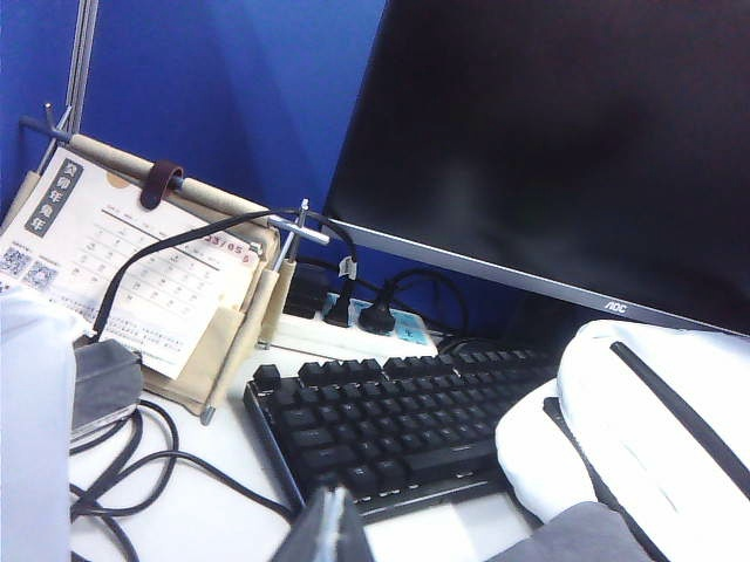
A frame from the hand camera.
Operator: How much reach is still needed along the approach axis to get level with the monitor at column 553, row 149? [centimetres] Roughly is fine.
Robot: 39 centimetres
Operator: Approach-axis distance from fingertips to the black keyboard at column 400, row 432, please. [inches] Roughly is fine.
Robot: 9 inches
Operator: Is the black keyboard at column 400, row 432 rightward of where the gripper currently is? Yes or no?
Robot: Yes
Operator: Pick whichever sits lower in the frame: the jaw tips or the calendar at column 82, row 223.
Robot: The jaw tips
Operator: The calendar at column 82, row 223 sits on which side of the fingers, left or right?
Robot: Left
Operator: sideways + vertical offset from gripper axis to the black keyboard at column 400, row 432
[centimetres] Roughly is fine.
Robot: 2 centimetres right and 21 centimetres down
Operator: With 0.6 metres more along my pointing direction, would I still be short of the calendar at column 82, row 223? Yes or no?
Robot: No
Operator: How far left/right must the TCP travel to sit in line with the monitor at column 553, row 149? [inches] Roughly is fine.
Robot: 6 inches right
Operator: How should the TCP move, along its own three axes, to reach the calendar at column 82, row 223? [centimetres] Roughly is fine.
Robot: 22 centimetres left, 7 centimetres down and 30 centimetres forward
